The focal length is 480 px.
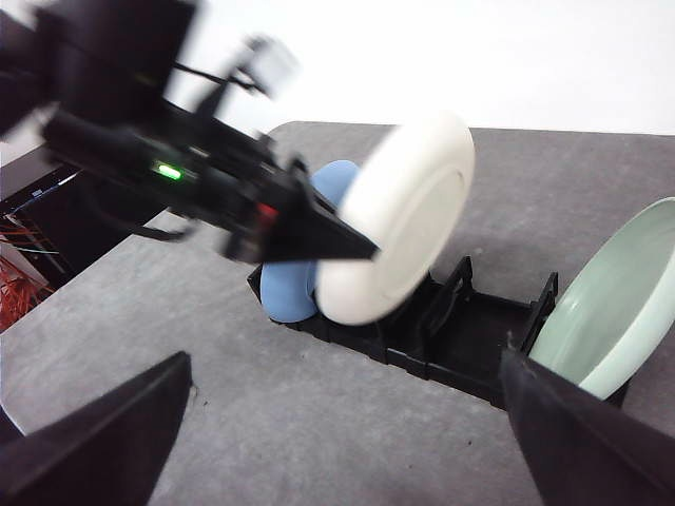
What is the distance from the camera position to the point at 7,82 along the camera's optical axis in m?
0.249

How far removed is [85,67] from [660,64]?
2.181ft

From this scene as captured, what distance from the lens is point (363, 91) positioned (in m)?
0.938

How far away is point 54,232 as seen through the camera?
5.183 feet

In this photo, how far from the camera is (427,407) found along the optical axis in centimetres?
45.9

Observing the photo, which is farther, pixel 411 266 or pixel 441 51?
pixel 441 51

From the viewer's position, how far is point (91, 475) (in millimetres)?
81

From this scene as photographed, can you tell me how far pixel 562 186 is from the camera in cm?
64.7

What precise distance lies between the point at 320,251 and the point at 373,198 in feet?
0.161

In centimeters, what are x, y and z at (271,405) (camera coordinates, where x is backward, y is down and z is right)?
(-51.5, 16.6, -8.1)

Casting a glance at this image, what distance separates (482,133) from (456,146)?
0.514 m

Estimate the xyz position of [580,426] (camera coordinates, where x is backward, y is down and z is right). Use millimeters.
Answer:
(-88, 32, 43)

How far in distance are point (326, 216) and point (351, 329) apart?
25.8 centimetres

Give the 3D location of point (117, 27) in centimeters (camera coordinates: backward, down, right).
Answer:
(-23.2, -10.8, -11.1)

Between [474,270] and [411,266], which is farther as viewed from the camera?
[474,270]

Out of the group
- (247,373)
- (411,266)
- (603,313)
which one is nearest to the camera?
(411,266)

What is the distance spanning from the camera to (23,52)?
0.243 meters

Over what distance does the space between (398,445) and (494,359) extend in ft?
0.410

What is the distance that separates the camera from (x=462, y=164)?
362 mm

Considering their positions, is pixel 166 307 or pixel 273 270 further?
pixel 166 307

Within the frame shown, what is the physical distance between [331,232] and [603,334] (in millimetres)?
262

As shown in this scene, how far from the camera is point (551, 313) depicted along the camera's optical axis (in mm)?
460

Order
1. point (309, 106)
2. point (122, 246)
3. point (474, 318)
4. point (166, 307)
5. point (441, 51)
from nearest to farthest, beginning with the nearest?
1. point (474, 318)
2. point (166, 307)
3. point (441, 51)
4. point (122, 246)
5. point (309, 106)
